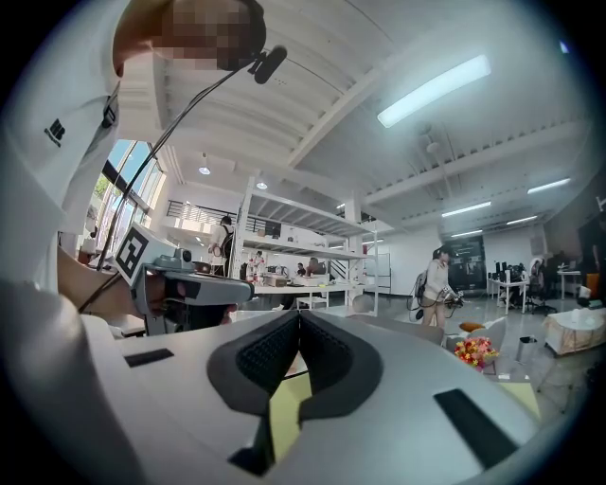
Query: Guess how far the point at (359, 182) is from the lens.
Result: 2.74 m
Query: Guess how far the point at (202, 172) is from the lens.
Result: 6.03 m
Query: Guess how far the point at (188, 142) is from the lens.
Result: 1.44 m
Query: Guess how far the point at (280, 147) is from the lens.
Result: 2.00 m
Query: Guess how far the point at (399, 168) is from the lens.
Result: 2.12 m
